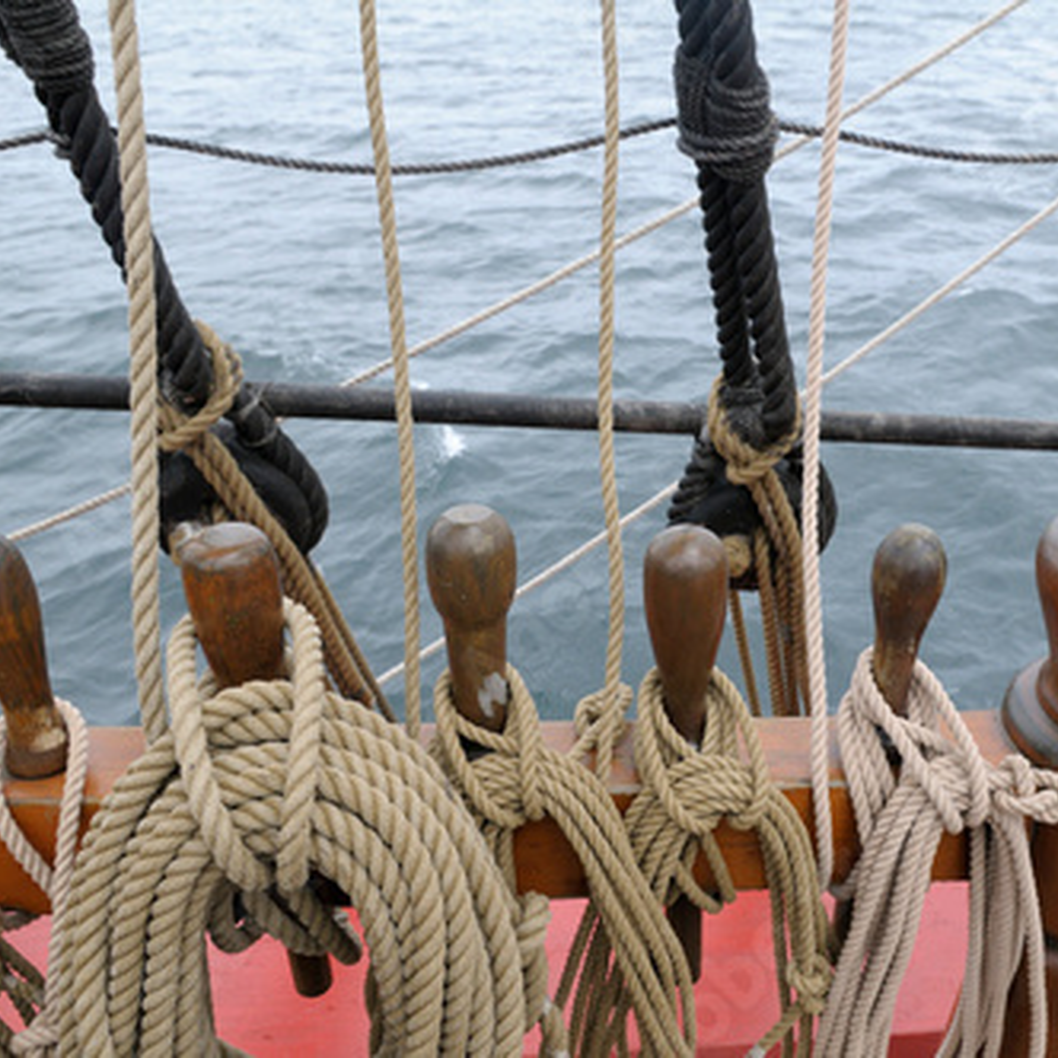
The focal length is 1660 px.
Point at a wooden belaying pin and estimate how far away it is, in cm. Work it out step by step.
Location: (243, 638)
Edges: (218, 527), (317, 995)
Size in pixels = √((317 - 218)² + (995 - 527)²) = 478 px
Real size ≈ 37.5 cm
Distance from the camera = focal length × real size / size in pixels = 1660 × 37.5 / 478 = 130.2 cm
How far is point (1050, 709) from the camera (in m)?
1.469
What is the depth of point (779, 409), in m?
2.124
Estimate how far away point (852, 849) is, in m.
1.495
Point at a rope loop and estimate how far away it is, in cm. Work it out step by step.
Location: (215, 406)
Edges: (176, 450), (227, 345)
Size in pixels = √((227 - 176)² + (450 - 345)²) = 117 px
Real size ≈ 13.3 cm
Distance from the camera = focal length × real size / size in pixels = 1660 × 13.3 / 117 = 188.7 cm
